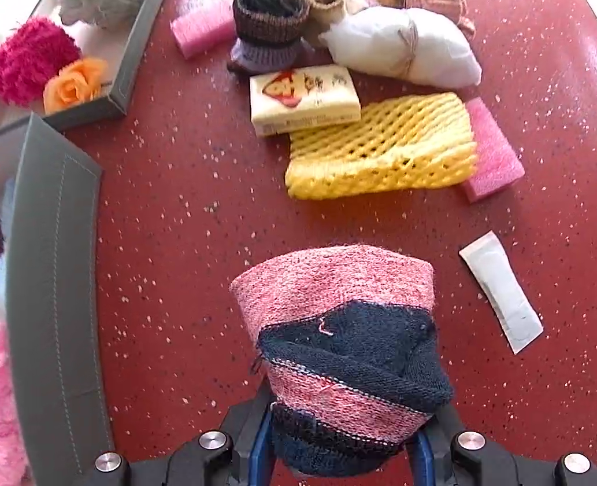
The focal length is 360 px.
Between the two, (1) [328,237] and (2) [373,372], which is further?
(1) [328,237]

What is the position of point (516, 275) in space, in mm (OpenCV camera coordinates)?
(160, 21, 227)

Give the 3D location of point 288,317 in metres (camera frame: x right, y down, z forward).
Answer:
(-0.003, 0.020, 0.097)

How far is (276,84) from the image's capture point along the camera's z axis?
24.0 cm

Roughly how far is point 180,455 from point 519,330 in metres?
0.24

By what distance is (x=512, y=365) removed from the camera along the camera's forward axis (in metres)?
0.21

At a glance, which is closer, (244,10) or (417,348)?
(417,348)

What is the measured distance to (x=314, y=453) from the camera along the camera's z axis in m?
0.08

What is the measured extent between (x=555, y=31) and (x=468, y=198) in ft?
0.89

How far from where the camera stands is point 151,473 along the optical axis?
0.225ft

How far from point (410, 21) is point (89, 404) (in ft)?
1.17

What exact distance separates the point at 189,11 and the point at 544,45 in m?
0.37

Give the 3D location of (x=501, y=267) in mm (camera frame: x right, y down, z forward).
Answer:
(144, 15, 225)

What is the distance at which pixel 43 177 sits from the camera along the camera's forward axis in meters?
0.19

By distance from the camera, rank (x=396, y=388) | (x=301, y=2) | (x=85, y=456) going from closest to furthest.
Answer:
(x=396, y=388), (x=85, y=456), (x=301, y=2)

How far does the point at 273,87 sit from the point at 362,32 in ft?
0.24

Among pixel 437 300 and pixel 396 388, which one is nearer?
pixel 396 388

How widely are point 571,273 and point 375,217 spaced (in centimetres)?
16.8

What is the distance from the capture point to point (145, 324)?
0.24 metres

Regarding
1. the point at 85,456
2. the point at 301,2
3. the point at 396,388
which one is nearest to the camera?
the point at 396,388

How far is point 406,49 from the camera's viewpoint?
0.22 meters

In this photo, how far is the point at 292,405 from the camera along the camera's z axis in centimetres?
8.3

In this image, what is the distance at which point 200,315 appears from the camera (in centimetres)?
23.8
